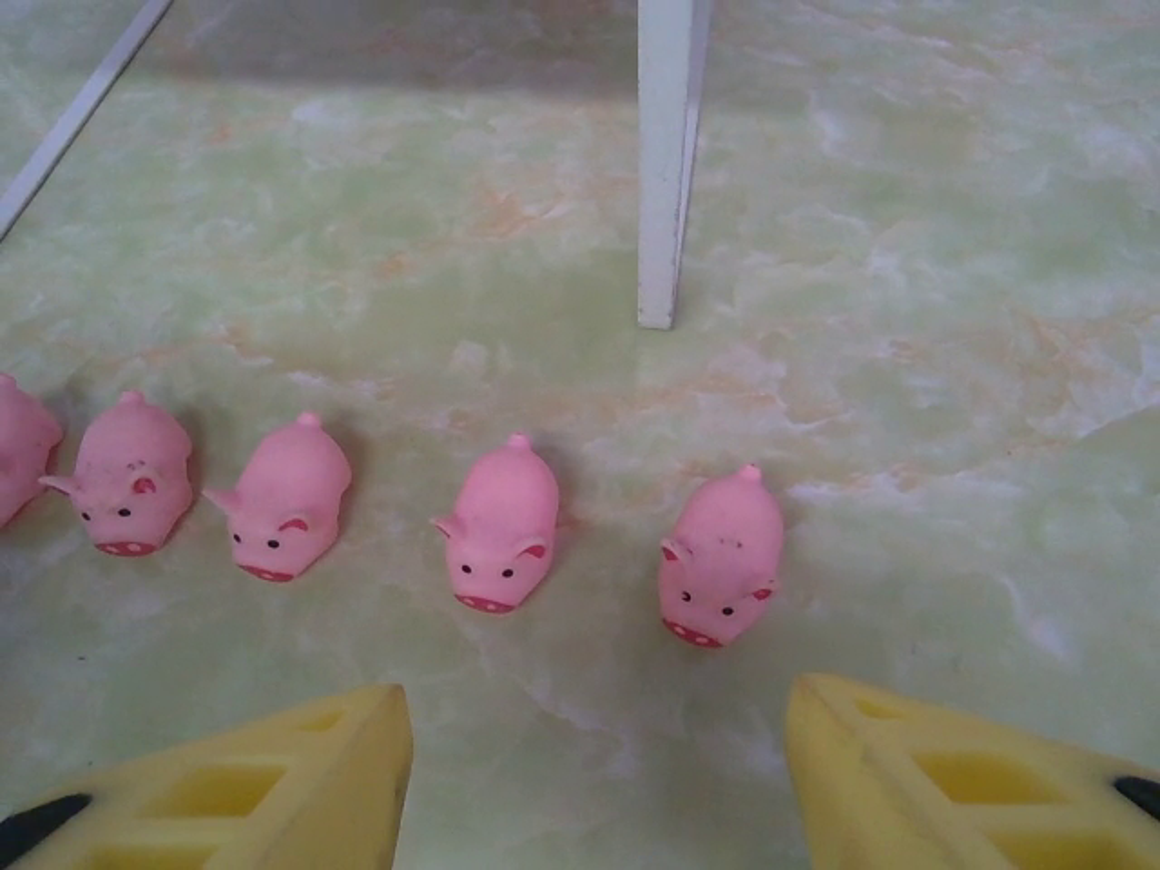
Q1. To approach the pig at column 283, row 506, should a gripper at the image's centre head left or right in the picture?
A1. left

Q2. Which direction, right or left, would you tug the pig to get it farther from the middle of the image?
A2. left

